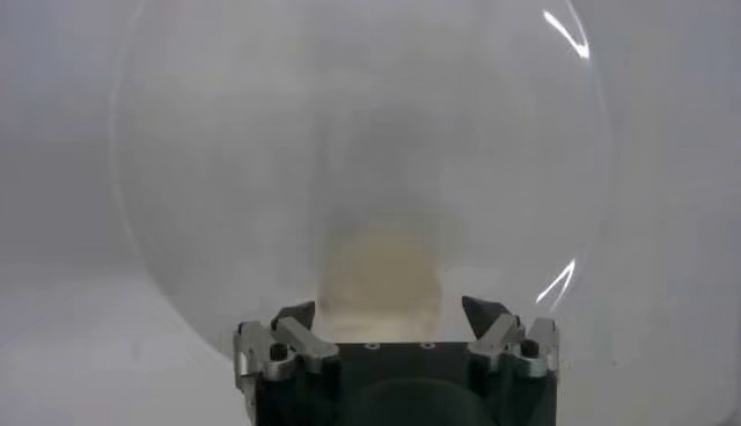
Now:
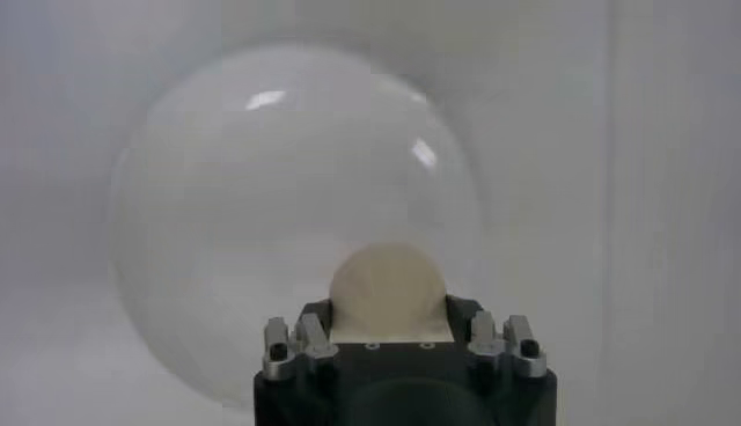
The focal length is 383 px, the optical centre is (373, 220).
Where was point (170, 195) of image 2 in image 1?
[197, 97]
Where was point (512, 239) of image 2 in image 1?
[636, 171]
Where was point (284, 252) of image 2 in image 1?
[351, 183]
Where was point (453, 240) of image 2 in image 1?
[571, 168]
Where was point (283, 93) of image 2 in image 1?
out of view
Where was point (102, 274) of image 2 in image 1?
[109, 211]
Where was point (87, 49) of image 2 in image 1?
out of view
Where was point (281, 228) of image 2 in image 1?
[348, 150]
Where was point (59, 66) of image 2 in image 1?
out of view
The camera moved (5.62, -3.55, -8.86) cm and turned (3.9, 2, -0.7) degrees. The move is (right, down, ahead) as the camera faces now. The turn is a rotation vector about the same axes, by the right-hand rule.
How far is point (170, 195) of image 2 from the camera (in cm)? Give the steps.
In image 1: (197, 97)
Lens distortion: small
Without the rotation = (197, 97) rotated by (-3.9, -2, 0.7) degrees = (186, 121)
Shift in y = 121 - 195 = -74 px
Pixels from centre = 121 - 220 = -99 px
Depth = (focal length * move down - pixels from centre * move ahead) / shift = (383 * (-3.55) - (-99) * (-8.86)) / (-74) = (-1359.65 - 877.14) / (-74) = -2236.79 / (-74) = 30.2 cm
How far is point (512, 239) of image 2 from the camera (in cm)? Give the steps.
In image 1: (636, 171)
Lens distortion: small
Without the rotation = (636, 171) rotated by (-3.9, -2, 0.7) degrees = (616, 201)
Shift in x = 616 - 512 = 104 px
Pixels from centre = 616 - 373 = 243 px
Depth = (focal length * move right - pixels from centre * move ahead) / shift = (383 * 5.62 - 243 * (-8.86)) / 104 = (2152.46 - (-2152.98)) / 104 = 4305.44 / 104 = 41.4 cm
